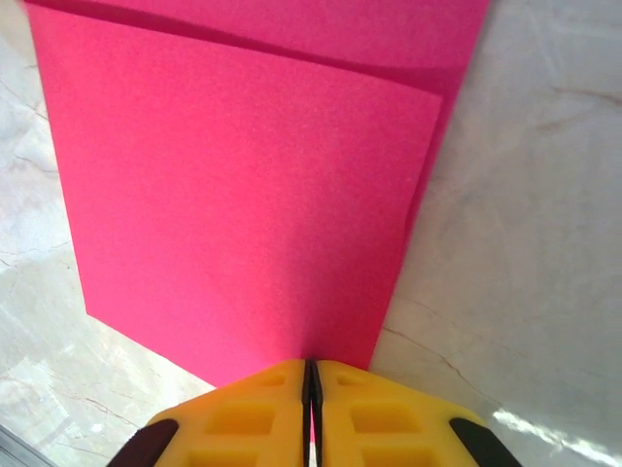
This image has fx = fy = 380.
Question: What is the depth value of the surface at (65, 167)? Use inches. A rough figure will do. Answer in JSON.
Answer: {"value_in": 4}

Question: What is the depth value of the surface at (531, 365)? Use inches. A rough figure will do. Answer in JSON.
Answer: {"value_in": 3}

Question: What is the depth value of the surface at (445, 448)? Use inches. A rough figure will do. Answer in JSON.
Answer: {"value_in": 2}

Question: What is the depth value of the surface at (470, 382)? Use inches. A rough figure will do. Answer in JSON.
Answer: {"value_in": 3}

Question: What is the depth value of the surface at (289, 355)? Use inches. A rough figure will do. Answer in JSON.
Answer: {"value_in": 4}

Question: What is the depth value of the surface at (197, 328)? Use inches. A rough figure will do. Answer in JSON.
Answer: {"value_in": 4}

